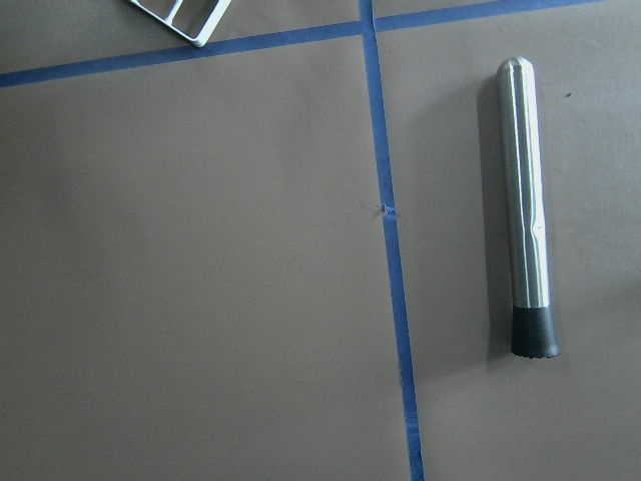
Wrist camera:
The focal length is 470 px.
At what distance from the camera does the point at (365, 148) appear? [centimeters]

34.3

At what distance from the camera does the point at (457, 346) appear? [centimeters]

35.2

At what distance from the camera does the point at (400, 354) appear? [centimeters]

35.5

At what distance from the camera does the point at (310, 145) appear? [centimeters]

34.5

At what distance from the camera does the point at (230, 132) appear? [centimeters]

34.7

At what distance from the camera does the point at (522, 449) appear? [centimeters]

35.6

